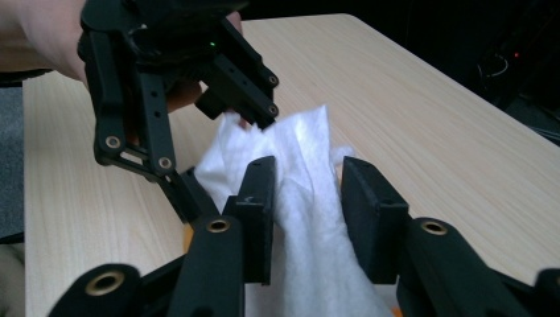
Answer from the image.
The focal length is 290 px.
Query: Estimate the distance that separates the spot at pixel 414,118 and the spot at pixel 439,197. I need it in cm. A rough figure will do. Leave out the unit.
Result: 14
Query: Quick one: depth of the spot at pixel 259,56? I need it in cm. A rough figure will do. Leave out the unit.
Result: 18
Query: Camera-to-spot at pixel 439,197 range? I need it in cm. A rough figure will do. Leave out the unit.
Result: 30
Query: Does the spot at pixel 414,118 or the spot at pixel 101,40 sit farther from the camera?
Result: spot at pixel 414,118
